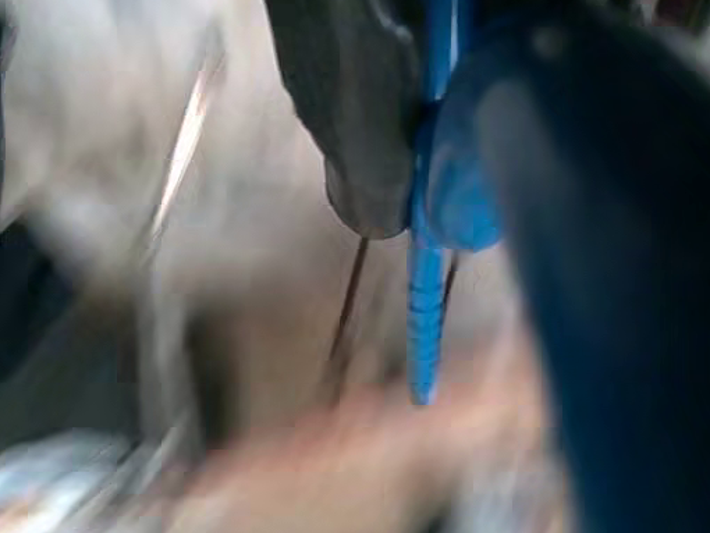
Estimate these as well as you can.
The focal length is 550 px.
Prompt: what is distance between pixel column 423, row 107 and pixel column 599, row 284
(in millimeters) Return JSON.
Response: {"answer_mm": 31}

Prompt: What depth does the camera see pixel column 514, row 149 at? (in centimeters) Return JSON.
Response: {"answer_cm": 6.2}

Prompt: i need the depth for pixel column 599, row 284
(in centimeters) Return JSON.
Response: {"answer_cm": 5.6}

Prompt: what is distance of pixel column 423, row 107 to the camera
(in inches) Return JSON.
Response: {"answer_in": 2.8}

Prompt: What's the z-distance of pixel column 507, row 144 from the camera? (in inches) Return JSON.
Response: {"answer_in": 2.5}

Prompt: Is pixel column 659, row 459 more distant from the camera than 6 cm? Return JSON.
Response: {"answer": false}

